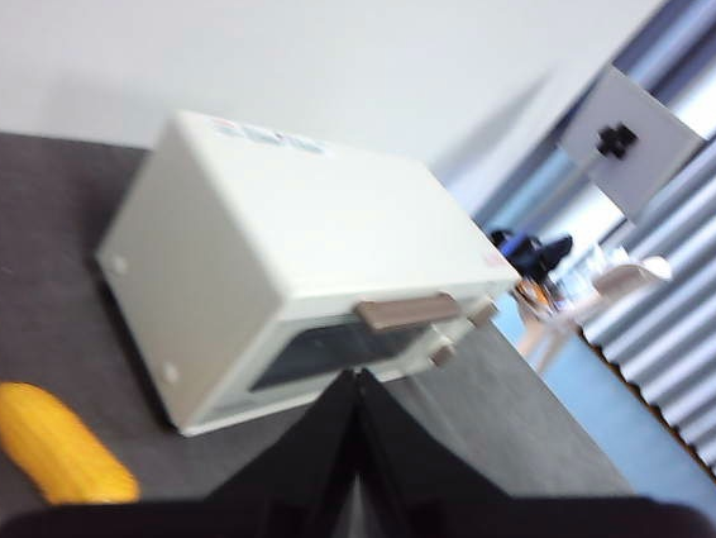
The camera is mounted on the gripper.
Query: So how far away from us is the oven at (283, 285) in this picture? Use mm.
Result: about 387 mm
Query: Which is further off, the point at (482, 305) or the point at (480, 128)?
Result: the point at (480, 128)
Query: From the point at (482, 305), how far is the point at (444, 81)? Use mm.
Result: about 537 mm
